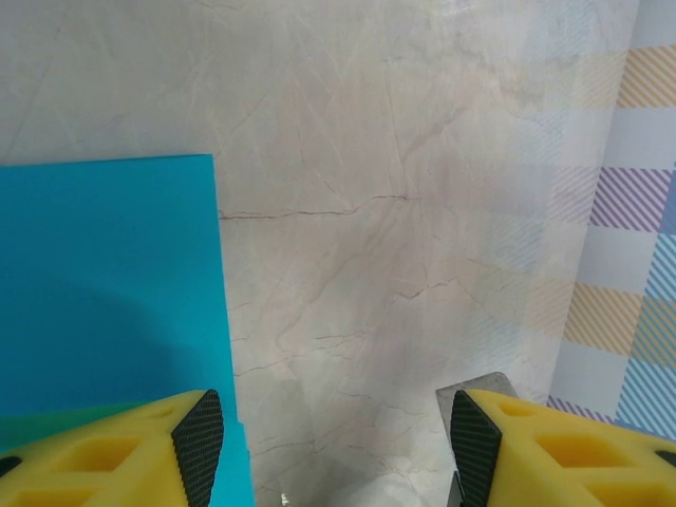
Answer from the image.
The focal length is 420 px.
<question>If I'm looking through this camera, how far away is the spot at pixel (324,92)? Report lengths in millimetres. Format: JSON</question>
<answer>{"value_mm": 138}</answer>
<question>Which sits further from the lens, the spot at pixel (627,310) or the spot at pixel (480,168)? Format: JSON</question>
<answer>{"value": "spot at pixel (627,310)"}</answer>
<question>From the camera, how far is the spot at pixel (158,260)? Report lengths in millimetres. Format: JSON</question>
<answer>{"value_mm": 103}</answer>
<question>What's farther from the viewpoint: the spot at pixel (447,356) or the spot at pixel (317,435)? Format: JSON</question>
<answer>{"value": "spot at pixel (447,356)"}</answer>
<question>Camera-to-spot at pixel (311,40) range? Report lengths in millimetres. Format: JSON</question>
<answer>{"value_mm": 129}</answer>
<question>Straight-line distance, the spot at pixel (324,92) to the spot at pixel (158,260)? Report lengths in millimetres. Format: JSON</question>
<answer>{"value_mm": 77}</answer>
